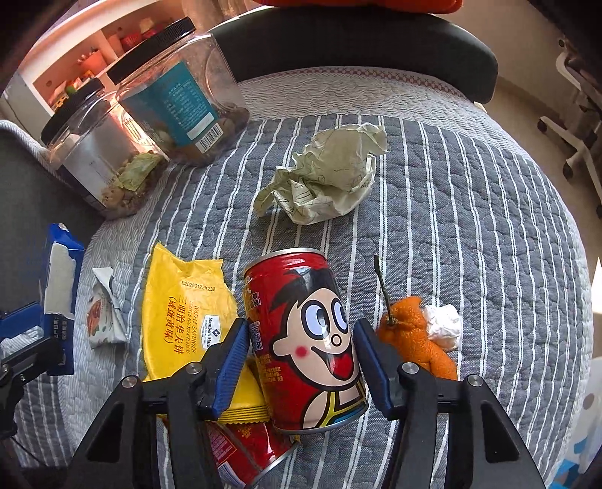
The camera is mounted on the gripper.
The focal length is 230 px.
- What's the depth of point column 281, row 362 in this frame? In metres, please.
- 0.09 metres
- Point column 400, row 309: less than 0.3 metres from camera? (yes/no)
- yes
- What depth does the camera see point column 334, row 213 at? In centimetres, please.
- 15 centimetres
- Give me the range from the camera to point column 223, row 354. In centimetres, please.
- 9 centimetres
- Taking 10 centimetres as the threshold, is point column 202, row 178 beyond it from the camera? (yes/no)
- yes
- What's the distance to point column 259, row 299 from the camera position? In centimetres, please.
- 10 centimetres
